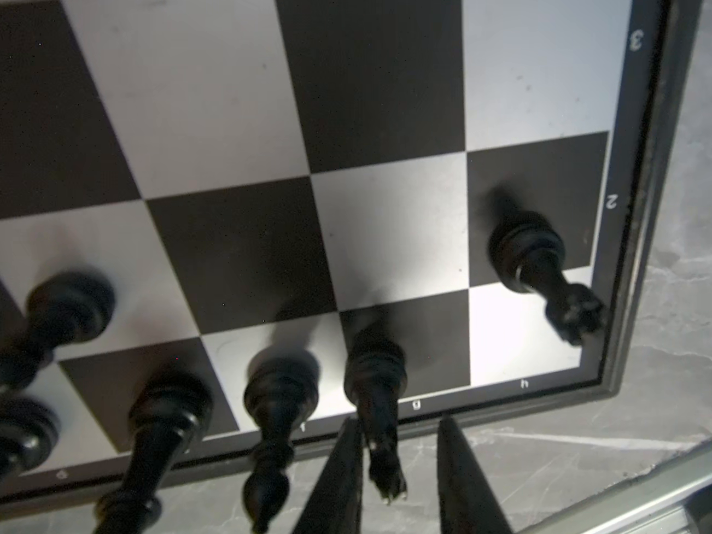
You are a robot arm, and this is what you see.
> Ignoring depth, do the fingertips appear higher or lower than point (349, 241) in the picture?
lower
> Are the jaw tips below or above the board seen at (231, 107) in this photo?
below
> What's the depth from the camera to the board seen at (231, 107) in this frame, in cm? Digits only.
7.4
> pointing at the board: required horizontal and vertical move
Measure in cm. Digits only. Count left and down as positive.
[3.3, -7.5]
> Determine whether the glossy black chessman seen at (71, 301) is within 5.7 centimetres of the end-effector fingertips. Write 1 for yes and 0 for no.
0
